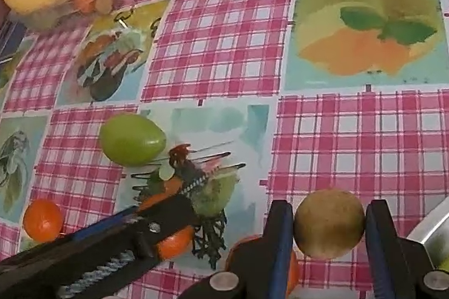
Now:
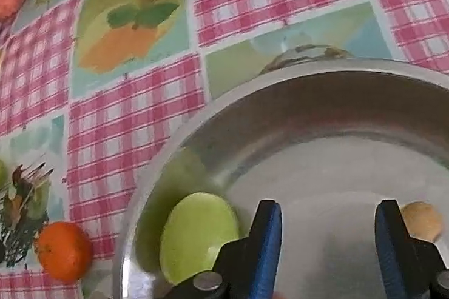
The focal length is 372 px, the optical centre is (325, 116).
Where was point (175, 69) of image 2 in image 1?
[434, 100]
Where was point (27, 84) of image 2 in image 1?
[209, 52]
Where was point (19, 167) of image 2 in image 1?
[183, 145]
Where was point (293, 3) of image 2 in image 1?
out of view
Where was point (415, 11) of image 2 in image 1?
out of view
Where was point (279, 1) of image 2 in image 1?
out of view
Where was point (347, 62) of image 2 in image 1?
out of view
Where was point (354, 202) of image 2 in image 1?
out of view
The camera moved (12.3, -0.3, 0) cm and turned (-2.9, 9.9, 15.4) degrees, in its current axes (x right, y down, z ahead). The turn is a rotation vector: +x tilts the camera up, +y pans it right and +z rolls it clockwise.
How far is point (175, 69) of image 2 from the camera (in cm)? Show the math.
Same point in image 1: (434, 100)
Lens distortion: too large to triangulate
Estimated depth: about 23.5 cm
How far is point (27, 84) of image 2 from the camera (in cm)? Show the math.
Same point in image 1: (209, 52)
Lens distortion: too large to triangulate
Estimated depth: about 25.9 cm
